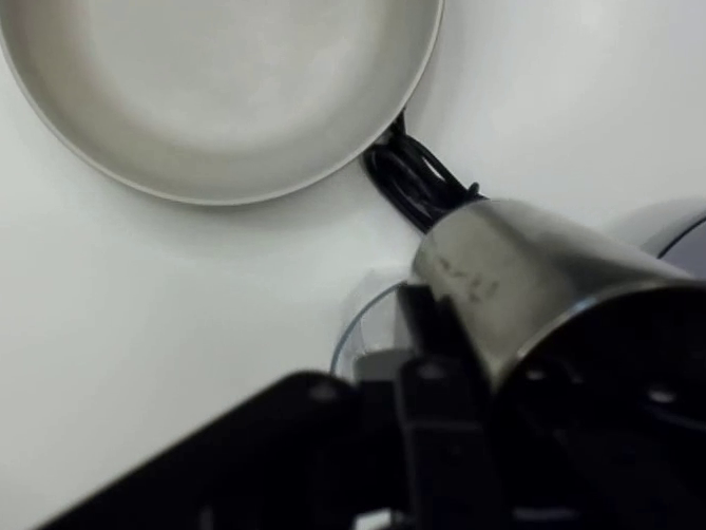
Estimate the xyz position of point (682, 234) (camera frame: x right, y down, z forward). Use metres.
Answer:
(0.151, -0.014, 0.368)

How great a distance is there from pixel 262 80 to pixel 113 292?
0.469ft

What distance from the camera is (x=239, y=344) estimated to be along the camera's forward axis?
431 mm

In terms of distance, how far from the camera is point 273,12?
40.7cm

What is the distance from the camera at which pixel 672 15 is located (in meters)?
0.427

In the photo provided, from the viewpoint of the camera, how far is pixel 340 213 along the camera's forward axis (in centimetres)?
42.6

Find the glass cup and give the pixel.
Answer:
(375, 325)

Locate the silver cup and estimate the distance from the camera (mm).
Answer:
[518, 266], 148 mm

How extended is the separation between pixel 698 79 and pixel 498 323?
35.1cm

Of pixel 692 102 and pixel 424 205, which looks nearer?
pixel 424 205

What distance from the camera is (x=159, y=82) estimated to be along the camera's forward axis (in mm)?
405

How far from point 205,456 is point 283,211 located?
1.067 feet

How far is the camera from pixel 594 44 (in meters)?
0.425

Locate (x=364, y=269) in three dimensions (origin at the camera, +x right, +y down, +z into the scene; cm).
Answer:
(0.6, 0.3, 43.0)

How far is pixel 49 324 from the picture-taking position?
424mm

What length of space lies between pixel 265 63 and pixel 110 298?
155 mm

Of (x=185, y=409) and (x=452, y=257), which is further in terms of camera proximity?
(x=185, y=409)

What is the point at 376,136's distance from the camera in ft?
1.250
